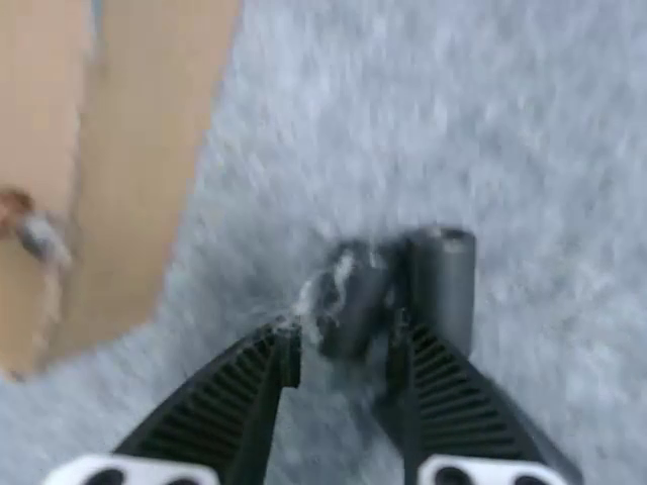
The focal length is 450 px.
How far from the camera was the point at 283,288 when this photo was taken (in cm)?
13.1

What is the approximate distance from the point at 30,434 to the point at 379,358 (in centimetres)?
14.5

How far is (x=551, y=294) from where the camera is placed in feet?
0.353

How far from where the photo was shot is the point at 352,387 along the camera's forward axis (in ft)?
0.428

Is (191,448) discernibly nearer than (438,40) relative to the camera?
Yes

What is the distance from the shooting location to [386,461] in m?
0.131

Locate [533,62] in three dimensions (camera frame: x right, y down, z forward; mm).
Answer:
(43, -39, 99)

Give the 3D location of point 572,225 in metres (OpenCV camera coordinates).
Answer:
(0.053, -0.004, 0.103)

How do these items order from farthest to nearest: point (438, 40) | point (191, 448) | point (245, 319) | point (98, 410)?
point (98, 410) > point (245, 319) > point (438, 40) > point (191, 448)

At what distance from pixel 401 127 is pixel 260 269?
5.6 cm

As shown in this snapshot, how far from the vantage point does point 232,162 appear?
128 millimetres

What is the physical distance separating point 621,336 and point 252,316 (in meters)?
0.096

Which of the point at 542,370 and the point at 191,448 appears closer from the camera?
the point at 191,448

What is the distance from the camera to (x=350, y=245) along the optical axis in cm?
12.1

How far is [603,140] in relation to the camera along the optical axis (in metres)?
0.098

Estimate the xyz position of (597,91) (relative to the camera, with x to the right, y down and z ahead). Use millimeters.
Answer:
(55, -32, 96)

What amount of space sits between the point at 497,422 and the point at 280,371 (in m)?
0.051

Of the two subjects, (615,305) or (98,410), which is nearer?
(615,305)

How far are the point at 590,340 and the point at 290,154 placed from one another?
0.284 ft

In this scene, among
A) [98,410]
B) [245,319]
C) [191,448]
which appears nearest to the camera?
[191,448]

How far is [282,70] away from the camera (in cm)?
11.6

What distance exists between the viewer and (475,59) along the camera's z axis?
10.2 cm

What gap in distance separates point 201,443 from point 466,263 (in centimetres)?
7.0
